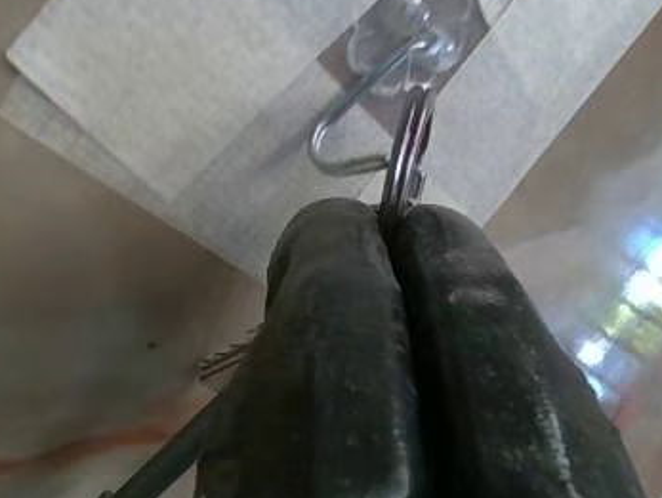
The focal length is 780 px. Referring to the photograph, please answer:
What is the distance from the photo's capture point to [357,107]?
113 millimetres

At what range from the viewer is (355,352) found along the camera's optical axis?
6.5 cm

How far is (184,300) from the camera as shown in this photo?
4.63 inches

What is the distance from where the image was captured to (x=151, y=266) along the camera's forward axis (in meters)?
0.11

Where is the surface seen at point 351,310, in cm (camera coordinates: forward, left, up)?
(7.2, -0.2, -0.6)

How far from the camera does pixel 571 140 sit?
144mm

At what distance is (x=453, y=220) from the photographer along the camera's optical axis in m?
0.10

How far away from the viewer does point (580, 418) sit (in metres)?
0.06

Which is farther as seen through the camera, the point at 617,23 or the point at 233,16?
the point at 617,23

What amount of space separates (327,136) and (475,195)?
0.04 metres

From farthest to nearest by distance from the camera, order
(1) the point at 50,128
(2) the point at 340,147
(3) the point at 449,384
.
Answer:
(2) the point at 340,147
(1) the point at 50,128
(3) the point at 449,384

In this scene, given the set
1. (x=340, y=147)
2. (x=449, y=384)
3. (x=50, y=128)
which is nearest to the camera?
(x=449, y=384)

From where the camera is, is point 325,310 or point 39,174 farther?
point 39,174

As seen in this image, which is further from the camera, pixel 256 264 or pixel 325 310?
pixel 256 264

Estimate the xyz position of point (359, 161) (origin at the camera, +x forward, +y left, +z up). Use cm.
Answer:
(11.9, -0.4, 1.4)

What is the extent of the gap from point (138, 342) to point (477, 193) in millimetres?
64

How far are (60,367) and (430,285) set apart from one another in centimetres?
6.0

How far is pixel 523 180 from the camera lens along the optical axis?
0.468 ft

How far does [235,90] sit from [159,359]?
4.6cm

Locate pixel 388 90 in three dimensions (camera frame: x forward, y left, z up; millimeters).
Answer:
(114, -8, 24)

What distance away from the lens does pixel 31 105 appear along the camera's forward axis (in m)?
0.09

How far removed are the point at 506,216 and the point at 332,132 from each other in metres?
0.05
